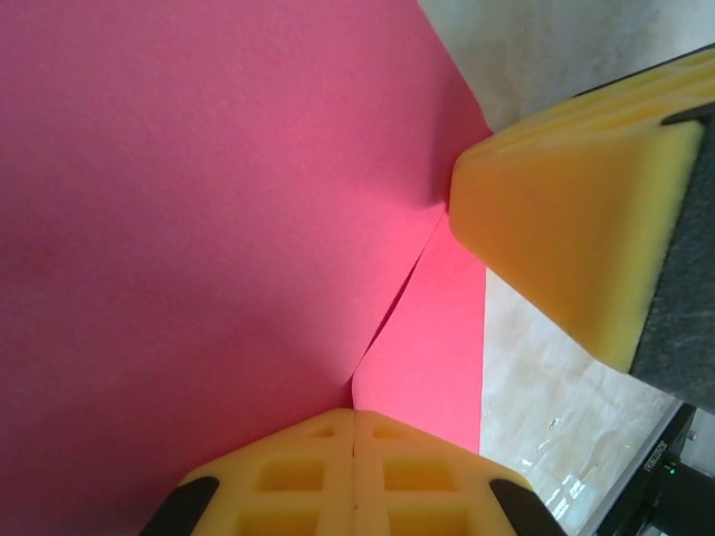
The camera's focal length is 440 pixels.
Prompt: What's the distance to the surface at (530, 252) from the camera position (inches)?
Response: 2.6 in.

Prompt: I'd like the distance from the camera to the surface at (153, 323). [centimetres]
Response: 6.0 cm.

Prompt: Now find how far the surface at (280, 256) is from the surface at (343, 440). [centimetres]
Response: 3.3 cm.

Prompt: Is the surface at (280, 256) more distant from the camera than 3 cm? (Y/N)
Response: Y.

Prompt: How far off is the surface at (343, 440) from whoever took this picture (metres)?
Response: 0.075 m.

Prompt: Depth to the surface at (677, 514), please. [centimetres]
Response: 34.4 cm.

